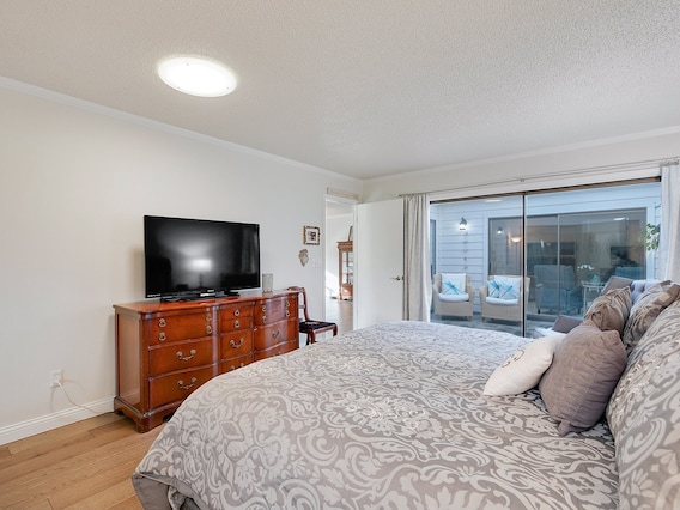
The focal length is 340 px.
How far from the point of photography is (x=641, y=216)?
3739mm

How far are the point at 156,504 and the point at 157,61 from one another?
2.36m

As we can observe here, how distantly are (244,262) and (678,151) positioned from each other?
4225 millimetres

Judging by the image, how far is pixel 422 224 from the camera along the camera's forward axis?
4657 mm

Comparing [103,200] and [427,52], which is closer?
[427,52]

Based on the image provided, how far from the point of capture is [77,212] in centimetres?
250

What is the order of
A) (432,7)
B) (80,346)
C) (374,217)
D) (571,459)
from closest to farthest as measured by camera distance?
(571,459) → (432,7) → (80,346) → (374,217)

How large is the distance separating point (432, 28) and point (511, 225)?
11.0 feet

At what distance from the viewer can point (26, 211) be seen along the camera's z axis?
227 centimetres

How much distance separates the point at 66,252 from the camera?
8.03ft

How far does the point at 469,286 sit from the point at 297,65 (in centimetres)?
401

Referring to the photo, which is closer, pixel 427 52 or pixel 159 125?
pixel 427 52

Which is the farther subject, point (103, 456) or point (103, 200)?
point (103, 200)

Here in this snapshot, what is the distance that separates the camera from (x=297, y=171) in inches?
171

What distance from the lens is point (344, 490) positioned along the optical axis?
89cm

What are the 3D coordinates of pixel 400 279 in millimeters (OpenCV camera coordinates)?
(837, 346, 4777)

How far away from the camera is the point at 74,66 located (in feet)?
6.71

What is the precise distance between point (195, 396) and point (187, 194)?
2311mm

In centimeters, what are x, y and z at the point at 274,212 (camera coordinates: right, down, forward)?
(-80, -51, 404)

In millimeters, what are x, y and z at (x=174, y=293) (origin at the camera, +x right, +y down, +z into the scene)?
(-1438, 337, 2844)

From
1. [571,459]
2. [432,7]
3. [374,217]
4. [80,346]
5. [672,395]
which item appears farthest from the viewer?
[374,217]

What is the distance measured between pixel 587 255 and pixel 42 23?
17.2 feet

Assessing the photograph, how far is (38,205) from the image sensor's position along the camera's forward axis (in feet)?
7.62
